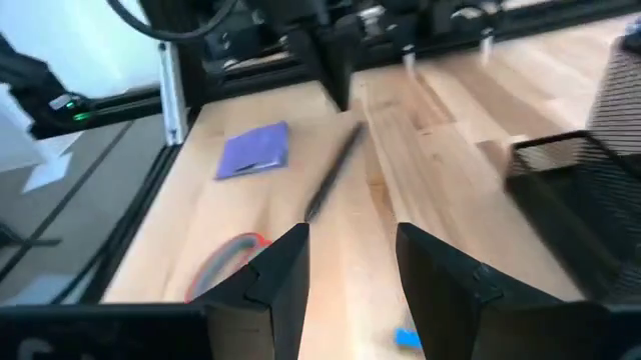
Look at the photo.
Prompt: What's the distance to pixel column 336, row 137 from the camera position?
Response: About 35.0 centimetres

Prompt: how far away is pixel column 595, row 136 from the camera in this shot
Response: About 21.5 centimetres

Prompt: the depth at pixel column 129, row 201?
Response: About 33.3 centimetres

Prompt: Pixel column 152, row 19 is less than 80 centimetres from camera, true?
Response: Yep

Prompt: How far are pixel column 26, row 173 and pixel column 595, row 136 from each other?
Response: About 313.2 centimetres

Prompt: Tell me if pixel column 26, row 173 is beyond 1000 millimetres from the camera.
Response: Yep

